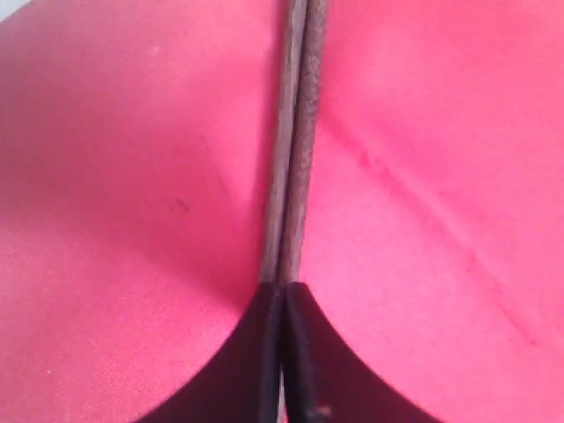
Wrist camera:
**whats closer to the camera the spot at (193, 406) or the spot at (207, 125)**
spot at (193, 406)

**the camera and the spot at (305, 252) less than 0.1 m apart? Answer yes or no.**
no

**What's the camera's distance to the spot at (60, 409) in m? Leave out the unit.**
0.130

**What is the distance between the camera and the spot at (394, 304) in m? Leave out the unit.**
0.132

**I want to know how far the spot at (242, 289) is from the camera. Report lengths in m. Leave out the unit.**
0.134

